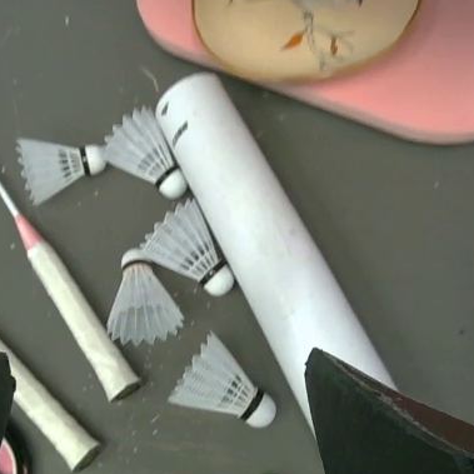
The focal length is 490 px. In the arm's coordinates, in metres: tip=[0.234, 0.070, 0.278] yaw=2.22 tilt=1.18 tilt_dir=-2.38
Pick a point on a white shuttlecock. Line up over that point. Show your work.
White shuttlecock: pixel (215, 384)
Spot straight below the gripper: (242, 411)
Error right in the picture ≈ -0.017 m
Error up in the picture ≈ 0.019 m
Picture right, in the arm's axes = (cos(yaw), sin(yaw)) = (cos(2.22), sin(2.22)) = (-0.605, 0.797)
Picture up, in the arm's axes = (-sin(yaw), cos(yaw)) = (-0.797, -0.605)
Move = error right * picture right + error up * picture up = -0.017 * (-0.605, 0.797) + 0.019 * (-0.797, -0.605) = (-0.005, -0.025) m
New position = tip + move = (0.234, 0.070) + (-0.005, -0.025) = (0.229, 0.045) m
Length of the move = sqrt((-0.005)^2 + (-0.025)^2) = 0.025 m
Already lined up (within 0.02 m)? 0.025 >= 0.02, so no
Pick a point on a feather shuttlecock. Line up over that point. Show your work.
Feather shuttlecock: pixel (145, 315)
Spot straight below the gripper: (242, 411)
Error right in the picture ≈ -0.077 m
Error up in the picture ≈ 0.080 m
Picture right, in the arm's axes = (cos(yaw), sin(yaw)) = (cos(2.22), sin(2.22)) = (-0.605, 0.797)
Picture up, in the arm's axes = (-sin(yaw), cos(yaw)) = (-0.797, -0.605)
Move = error right * picture right + error up * picture up = -0.077 * (-0.605, 0.797) + 0.080 * (-0.797, -0.605) = (-0.017, -0.110) m
New position = tip + move = (0.234, 0.070) + (-0.017, -0.110) = (0.217, -0.040) m
Length of the move = sqrt((-0.017)^2 + (-0.110)^2) = 0.111 m
Already lined up (within 0.02 m)? 0.111 >= 0.02, so no
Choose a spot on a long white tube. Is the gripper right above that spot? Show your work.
Long white tube: pixel (288, 283)
Spot straight below the gripper: (242, 411)
Error right in the picture ≈ 0.040 m
Error up in the picture ≈ 0.088 m
Picture right, in the arm's axes = (cos(yaw), sin(yaw)) = (cos(2.22), sin(2.22)) = (-0.605, 0.797)
Picture up, in the arm's axes = (-sin(yaw), cos(yaw)) = (-0.797, -0.605)
Move = error right * picture right + error up * picture up = 0.040 * (-0.605, 0.797) + 0.088 * (-0.797, -0.605) = (-0.094, -0.021) m
New position = tip + move = (0.234, 0.070) + (-0.094, -0.021) = (0.140, 0.049) m
Length of the move = sqrt((-0.094)^2 + (-0.021)^2) = 0.096 m
Lined up (within 0.02 m)? 0.096 >= 0.02, so no
